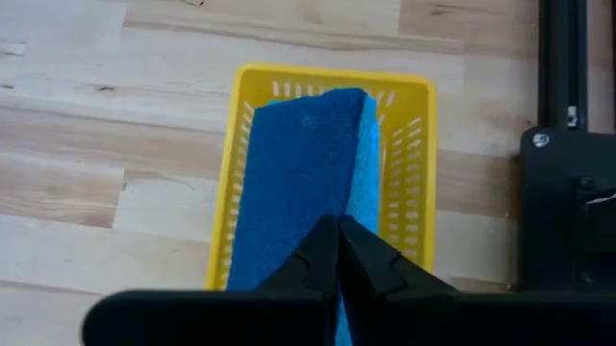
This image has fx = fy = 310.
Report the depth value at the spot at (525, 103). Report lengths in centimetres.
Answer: ~24.8 cm
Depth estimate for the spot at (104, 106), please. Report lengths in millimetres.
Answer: ~239 mm
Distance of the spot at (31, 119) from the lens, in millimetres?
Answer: ~236 mm
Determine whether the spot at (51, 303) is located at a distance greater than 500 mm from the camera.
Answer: no
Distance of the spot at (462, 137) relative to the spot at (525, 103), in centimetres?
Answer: ~6.4 cm
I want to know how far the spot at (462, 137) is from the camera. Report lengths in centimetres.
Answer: ~23.7 cm
